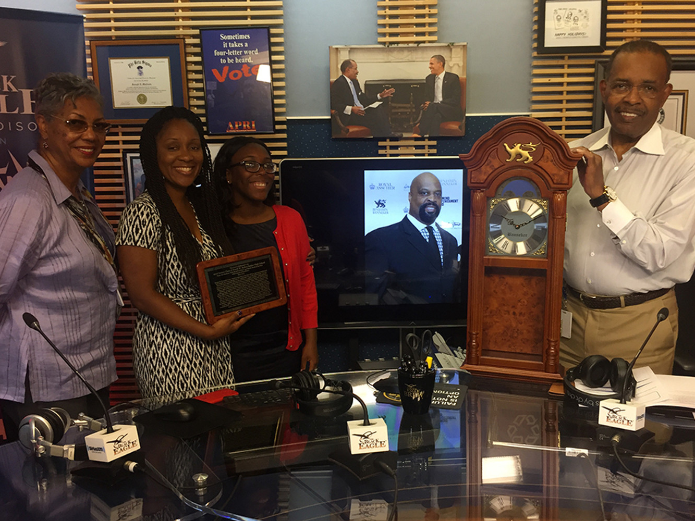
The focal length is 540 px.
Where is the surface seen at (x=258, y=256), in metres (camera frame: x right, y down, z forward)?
(-0.41, -0.02, 2.45)

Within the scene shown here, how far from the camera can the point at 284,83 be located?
12.1 feet

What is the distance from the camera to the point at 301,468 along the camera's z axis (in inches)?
60.6

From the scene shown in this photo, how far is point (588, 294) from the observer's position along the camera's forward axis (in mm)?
2539

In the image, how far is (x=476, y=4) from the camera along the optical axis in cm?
364

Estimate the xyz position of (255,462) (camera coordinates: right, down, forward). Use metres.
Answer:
(-0.27, 0.58, 1.56)

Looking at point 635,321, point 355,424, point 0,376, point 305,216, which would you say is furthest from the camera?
point 305,216

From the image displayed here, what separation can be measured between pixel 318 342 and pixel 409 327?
2.19ft

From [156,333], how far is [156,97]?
196 cm

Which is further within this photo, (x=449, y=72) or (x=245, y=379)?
(x=449, y=72)

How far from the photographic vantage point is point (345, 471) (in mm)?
1510

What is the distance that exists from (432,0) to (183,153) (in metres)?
2.13

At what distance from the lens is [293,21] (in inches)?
143

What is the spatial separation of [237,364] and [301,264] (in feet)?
2.07

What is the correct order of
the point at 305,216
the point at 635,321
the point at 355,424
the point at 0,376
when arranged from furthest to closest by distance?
the point at 305,216, the point at 635,321, the point at 0,376, the point at 355,424

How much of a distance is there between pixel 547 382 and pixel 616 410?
39 cm

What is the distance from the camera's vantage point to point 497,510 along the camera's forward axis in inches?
54.8

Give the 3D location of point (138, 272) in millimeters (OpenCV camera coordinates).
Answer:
(-872, 51, 2252)

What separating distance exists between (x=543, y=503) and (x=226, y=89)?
3117mm

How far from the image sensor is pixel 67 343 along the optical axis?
2.09m

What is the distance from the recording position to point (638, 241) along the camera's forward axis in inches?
88.0

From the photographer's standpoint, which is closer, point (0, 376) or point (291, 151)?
point (0, 376)

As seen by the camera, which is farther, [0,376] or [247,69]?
[247,69]
